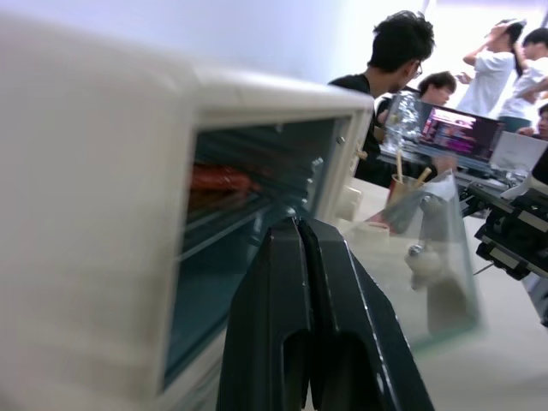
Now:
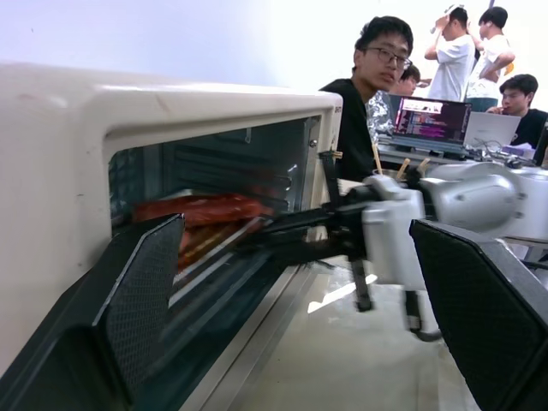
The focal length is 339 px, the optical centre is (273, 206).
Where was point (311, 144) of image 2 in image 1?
[338, 141]
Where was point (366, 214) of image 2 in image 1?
moved
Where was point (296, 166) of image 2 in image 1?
[322, 160]
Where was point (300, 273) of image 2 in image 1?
hidden
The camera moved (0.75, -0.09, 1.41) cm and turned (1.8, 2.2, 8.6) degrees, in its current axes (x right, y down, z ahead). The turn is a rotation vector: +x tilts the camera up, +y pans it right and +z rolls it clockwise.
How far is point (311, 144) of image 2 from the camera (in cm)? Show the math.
In image 1: (338, 141)
Lens distortion: small
Corrected for the turn = (338, 141) rotated by (-1.8, -2.2, -8.6) degrees = (315, 144)
Disparity in x = 315 - 311 = 4 px, too small to triangulate
Depth by eye ≈ 33.4 cm
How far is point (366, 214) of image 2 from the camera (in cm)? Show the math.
In image 1: it moved, so can't triangulate
Depth by eye ≈ 21.9 cm
